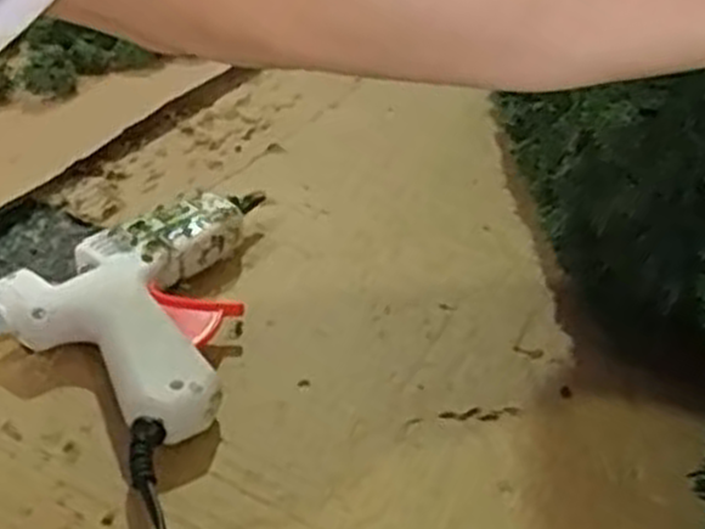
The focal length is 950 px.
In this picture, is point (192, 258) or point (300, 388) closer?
point (300, 388)

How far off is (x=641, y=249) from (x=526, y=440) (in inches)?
3.34

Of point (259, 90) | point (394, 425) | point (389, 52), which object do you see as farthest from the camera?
point (259, 90)

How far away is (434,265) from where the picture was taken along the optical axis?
45.8 centimetres

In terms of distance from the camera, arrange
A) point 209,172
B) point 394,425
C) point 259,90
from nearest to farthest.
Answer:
point 394,425
point 209,172
point 259,90

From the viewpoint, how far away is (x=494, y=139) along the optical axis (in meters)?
0.568

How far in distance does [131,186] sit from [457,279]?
188 mm

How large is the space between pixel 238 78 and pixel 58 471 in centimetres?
33.7

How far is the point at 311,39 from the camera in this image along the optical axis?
0.250 metres

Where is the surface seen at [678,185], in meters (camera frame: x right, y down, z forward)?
(0.119, -0.029, 0.344)

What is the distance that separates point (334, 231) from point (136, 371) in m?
0.155

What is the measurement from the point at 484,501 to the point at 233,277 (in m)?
0.168

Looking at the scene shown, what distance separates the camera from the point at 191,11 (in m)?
0.252

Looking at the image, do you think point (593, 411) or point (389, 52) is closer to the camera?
point (389, 52)

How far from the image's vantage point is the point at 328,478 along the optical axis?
1.131 ft

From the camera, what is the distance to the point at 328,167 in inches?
20.69

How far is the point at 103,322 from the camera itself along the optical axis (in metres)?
0.378

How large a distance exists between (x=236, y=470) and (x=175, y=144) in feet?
0.841

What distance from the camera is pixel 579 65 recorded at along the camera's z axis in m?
0.236

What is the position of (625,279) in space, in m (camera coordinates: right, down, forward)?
(0.108, 0.006, 0.373)

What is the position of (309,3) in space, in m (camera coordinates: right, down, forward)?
(-0.011, -0.067, 0.242)

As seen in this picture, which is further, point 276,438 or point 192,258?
point 192,258

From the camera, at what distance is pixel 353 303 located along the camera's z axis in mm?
433
